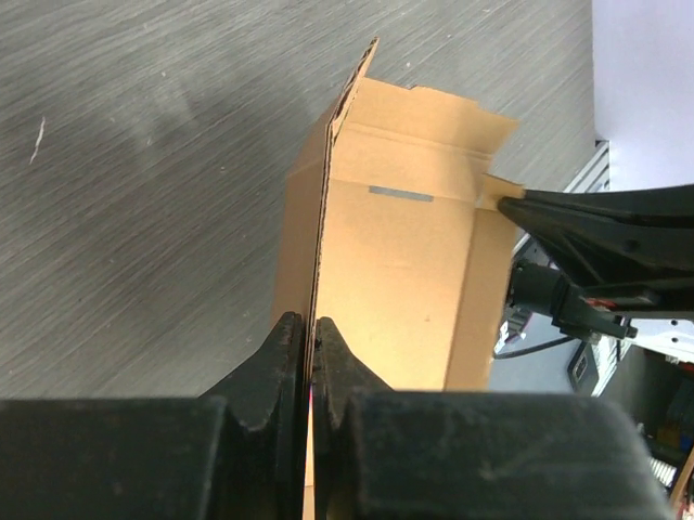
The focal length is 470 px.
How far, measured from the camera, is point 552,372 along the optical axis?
84.7 centimetres

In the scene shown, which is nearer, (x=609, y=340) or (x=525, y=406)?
(x=525, y=406)

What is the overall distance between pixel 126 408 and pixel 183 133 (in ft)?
0.967

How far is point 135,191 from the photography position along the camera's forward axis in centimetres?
28.3

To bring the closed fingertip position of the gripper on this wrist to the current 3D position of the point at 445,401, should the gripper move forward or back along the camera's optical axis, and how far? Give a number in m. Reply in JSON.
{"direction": "back", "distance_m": 0.115}

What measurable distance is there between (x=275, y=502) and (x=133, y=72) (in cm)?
27.5

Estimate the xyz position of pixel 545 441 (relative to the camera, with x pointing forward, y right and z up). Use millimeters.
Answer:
(33, 13, -12)

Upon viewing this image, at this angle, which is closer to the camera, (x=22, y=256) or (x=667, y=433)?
(x=22, y=256)

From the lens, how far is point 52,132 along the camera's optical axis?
24.5 centimetres

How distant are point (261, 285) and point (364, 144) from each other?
5.93 inches

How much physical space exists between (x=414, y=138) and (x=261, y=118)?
0.381 ft

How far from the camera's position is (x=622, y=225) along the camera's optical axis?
27.0cm

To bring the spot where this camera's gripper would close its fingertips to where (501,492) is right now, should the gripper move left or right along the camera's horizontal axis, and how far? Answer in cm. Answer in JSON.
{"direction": "right", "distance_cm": 2.4}

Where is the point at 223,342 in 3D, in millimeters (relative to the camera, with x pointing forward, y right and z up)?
(355, -95, -64)

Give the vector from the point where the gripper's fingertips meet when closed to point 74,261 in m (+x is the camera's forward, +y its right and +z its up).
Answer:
(0.118, -0.149, 0.018)

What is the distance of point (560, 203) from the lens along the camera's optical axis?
0.959ft

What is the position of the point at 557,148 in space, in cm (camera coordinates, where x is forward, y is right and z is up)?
(67.0, 29.0, 15.4)

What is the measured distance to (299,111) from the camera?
14.04 inches

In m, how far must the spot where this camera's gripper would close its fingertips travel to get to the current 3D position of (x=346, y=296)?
0.148

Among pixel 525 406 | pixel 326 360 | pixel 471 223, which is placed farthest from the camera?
pixel 471 223

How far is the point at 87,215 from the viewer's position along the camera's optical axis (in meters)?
0.266

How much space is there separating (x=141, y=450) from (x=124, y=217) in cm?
28.4

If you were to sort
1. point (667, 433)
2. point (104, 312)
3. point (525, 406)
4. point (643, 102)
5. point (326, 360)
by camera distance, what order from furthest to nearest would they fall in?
point (667, 433), point (643, 102), point (104, 312), point (326, 360), point (525, 406)

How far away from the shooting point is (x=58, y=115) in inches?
9.63

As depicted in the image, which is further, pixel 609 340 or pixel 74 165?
pixel 609 340

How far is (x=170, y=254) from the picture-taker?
30.9 centimetres

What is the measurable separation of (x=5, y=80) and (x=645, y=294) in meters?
0.363
